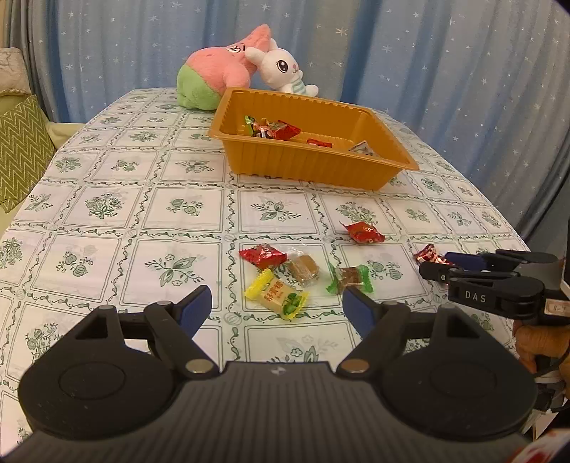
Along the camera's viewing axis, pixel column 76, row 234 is 8.4 inches out.
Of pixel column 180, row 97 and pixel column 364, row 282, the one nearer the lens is pixel column 364, row 282.
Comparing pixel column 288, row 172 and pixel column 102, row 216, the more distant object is pixel column 288, row 172.
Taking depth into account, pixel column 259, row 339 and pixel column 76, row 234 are 8.2 inches apart.
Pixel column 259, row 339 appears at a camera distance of 7.1 inches.
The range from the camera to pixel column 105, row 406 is 1.5 inches.
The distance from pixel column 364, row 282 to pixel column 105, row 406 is 8.4 inches.
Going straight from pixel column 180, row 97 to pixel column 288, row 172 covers 13.1 inches.
